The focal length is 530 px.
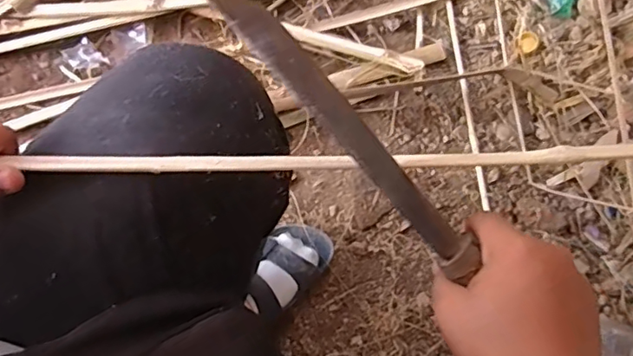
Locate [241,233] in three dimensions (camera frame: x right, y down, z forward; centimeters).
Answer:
(-5.9, 4.4, 42.5)

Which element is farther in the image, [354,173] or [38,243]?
[354,173]

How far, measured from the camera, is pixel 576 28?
2.985 feet

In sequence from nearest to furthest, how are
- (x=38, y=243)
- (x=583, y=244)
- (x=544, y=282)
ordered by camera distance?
(x=544, y=282) → (x=38, y=243) → (x=583, y=244)

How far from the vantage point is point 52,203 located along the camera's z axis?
1.238 ft

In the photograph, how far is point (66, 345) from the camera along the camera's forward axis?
0.270 m

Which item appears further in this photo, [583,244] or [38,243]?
[583,244]

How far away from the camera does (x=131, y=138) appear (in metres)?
0.388

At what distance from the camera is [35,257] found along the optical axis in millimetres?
380

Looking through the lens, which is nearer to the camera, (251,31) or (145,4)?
(251,31)

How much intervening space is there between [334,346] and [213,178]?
0.441m

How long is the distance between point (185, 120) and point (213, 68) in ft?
0.163

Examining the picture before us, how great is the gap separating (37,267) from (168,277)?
8.6 centimetres

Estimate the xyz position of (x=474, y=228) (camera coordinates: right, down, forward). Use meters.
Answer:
(0.102, 0.032, 0.335)

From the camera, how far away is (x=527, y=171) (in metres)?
0.848

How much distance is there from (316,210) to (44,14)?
0.584 m

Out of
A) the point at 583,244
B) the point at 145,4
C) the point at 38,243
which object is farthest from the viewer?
the point at 145,4

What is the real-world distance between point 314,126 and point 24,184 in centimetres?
55.0

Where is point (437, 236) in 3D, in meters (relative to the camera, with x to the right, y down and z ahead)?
(0.076, 0.037, 0.329)

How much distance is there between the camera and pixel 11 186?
1.214 ft

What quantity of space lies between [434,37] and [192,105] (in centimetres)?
66.8

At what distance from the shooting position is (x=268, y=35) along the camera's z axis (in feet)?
1.058

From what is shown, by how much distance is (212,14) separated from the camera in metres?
0.954
